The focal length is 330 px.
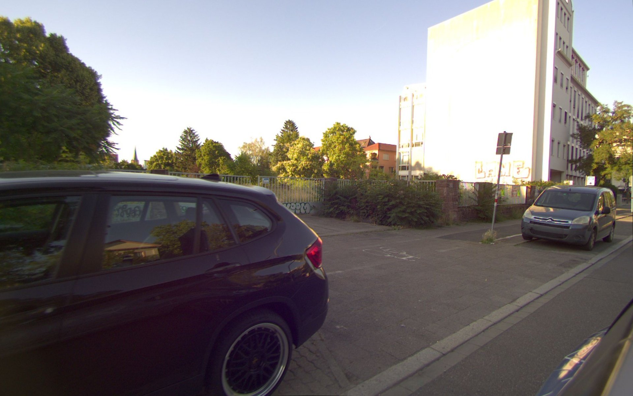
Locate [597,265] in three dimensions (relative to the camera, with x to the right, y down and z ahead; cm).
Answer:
(617, 147, 707)

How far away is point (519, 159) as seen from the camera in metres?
34.0

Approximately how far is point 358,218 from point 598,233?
7428 millimetres

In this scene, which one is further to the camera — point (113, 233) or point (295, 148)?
point (295, 148)

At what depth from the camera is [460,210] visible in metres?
14.0

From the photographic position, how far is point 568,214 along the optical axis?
9.20 m

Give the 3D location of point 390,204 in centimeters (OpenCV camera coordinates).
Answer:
(284, 36, 1192)

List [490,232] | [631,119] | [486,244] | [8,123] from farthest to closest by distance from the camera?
[631,119] > [8,123] > [490,232] > [486,244]

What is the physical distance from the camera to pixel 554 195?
37.1 feet

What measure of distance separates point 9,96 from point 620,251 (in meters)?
19.8

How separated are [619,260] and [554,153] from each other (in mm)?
32016

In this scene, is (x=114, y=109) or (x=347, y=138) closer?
(x=114, y=109)

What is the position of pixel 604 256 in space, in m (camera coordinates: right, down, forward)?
(7.29, 1.49, 8.16)

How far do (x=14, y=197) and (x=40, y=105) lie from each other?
13259mm

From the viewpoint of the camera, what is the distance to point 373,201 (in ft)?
40.9

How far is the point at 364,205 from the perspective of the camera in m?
13.1

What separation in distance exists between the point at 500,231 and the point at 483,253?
455 cm

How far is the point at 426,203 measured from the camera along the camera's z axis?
11.7 m

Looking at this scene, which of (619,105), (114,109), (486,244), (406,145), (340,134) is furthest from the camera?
(340,134)

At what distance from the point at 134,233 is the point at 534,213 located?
10799mm

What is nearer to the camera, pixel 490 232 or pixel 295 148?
pixel 490 232

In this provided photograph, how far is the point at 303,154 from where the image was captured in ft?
235

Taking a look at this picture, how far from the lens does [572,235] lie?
900 centimetres
